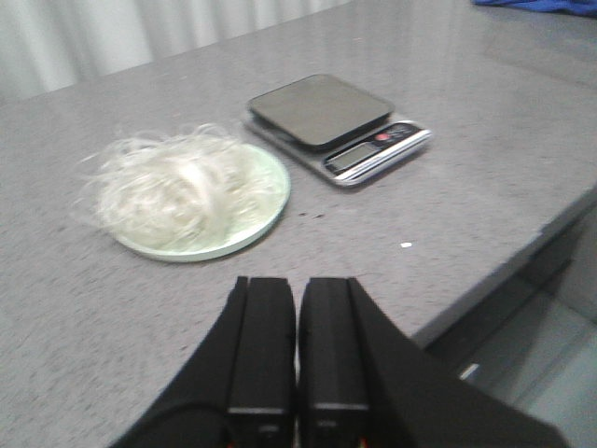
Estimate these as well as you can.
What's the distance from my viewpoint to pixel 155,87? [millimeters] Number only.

706

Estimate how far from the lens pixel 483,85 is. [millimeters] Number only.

657

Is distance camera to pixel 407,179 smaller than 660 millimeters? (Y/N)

Y

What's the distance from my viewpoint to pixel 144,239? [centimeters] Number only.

40

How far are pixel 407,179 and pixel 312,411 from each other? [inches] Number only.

17

